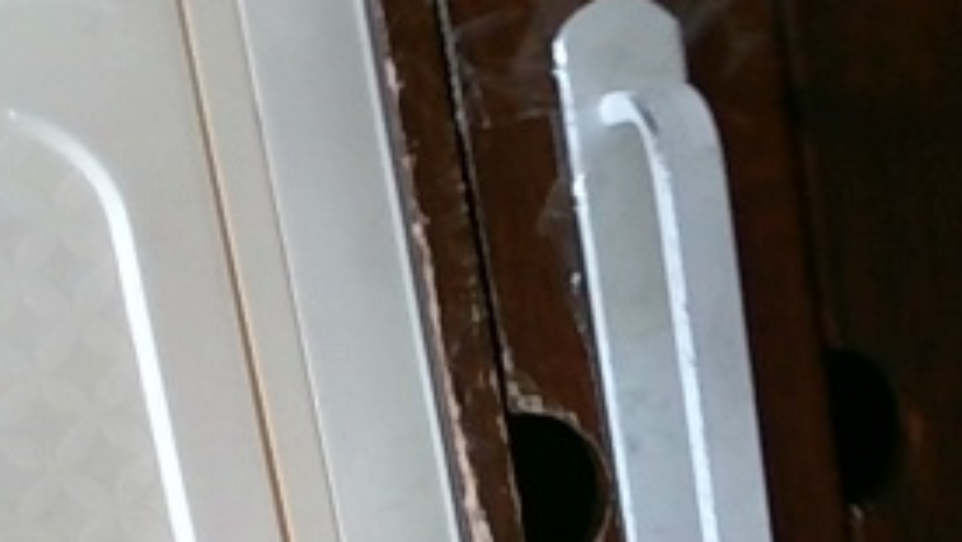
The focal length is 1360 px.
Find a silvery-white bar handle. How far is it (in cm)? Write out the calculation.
Location: (638, 127)
Edges: (614, 439), (752, 420)
Size in the image = sqrt((752 - 614)^2 + (439 - 420)^2) = 139 px
Physical size: about 3.2 cm
Depth = focal length * physical size / size in the image = 1360 * 3.2 / 139 = 31.3 cm
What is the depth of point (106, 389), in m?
0.303
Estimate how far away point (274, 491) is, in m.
0.315
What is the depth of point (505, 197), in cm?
30.7
